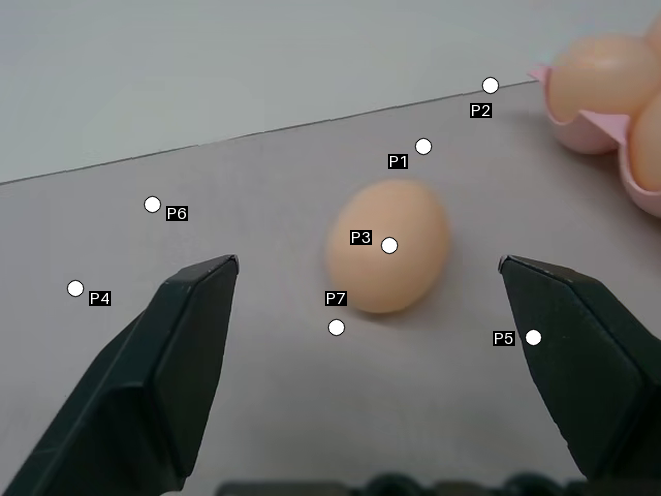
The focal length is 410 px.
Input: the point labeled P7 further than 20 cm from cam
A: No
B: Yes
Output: A
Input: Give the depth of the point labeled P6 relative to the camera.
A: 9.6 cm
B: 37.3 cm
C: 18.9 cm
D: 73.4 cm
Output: C
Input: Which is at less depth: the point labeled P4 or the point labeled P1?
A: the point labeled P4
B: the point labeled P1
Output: A
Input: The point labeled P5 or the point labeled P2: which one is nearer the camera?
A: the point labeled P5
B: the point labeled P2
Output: A
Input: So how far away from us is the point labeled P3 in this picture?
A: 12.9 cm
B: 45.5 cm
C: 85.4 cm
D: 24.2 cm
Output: A
